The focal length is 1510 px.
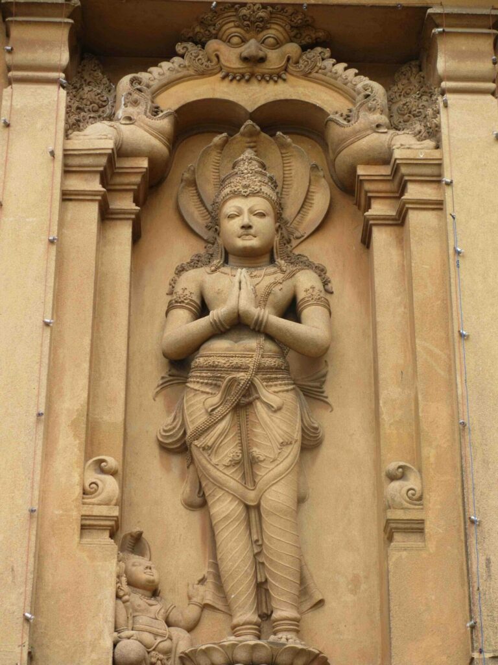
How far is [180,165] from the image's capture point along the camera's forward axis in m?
10.8

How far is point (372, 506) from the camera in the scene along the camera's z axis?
9.62 metres

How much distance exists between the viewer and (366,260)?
1045cm

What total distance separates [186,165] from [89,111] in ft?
2.68

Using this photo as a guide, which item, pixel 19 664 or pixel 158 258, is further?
pixel 158 258

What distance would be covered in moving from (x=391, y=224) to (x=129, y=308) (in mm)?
1845

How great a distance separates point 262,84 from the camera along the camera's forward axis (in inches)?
421

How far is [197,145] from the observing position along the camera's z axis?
10.9m

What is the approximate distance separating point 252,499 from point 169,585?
75 centimetres

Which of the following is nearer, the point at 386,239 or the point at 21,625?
the point at 21,625

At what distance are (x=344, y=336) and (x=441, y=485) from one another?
147 centimetres

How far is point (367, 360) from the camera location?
10078 millimetres

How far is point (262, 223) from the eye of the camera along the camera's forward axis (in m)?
10.1

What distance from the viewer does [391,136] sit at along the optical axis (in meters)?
10.2

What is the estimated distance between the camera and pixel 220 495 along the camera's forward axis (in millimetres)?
9367

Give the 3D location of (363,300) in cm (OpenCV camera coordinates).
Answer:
(78, -22, 1030)

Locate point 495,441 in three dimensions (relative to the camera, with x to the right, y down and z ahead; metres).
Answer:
(1.46, 0.65, 8.98)

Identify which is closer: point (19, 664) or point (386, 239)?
point (19, 664)

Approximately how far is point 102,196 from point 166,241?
789 millimetres

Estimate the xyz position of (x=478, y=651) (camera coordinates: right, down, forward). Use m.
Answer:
(1.28, 1.78, 8.48)

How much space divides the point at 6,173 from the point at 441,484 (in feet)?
11.2
